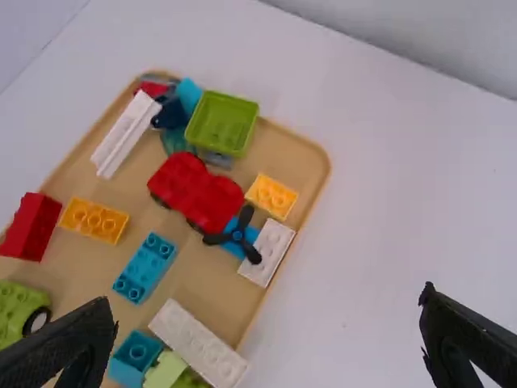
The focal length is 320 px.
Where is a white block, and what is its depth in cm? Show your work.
Position in the image: (267, 252)
Endpoints: (251, 280), (282, 223)
Size in the image = √((282 − 251)² + (280 − 223)²) = 65 px
True size ≈ 6.5 cm
Depth = focal length × true size / size in the image = 320 × 6.5 / 65 = 32.0 cm
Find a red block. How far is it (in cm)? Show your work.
Position in the image: (31, 227)
Endpoints: (18, 258), (45, 194)
Size in the image = √((45 − 18)² + (258 − 194)²) = 69 px
True size ≈ 6.4 cm
Depth = focal length × true size / size in the image = 320 × 6.4 / 69 = 29.7 cm
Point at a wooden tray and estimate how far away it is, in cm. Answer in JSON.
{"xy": [303, 153], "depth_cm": 36.7}
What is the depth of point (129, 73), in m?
0.406
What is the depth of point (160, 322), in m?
0.290
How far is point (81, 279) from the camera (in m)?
0.316
